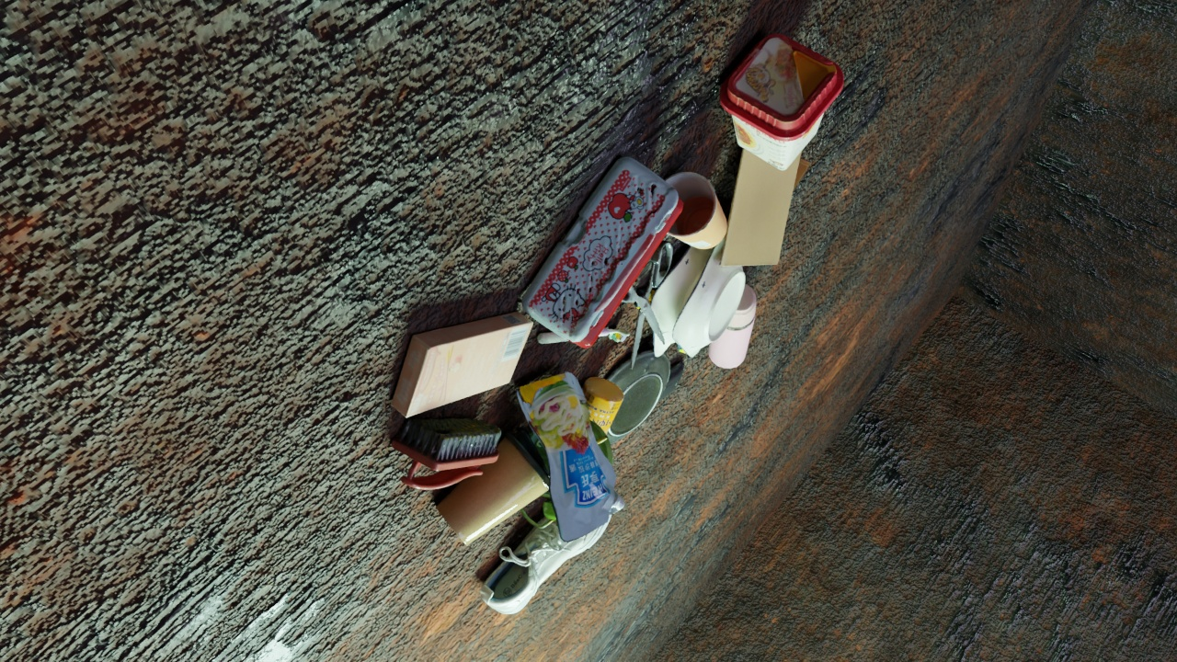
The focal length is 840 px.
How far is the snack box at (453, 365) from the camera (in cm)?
86.3
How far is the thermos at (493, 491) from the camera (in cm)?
102.9
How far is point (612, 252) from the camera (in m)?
0.87
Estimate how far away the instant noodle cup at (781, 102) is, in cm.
100.6
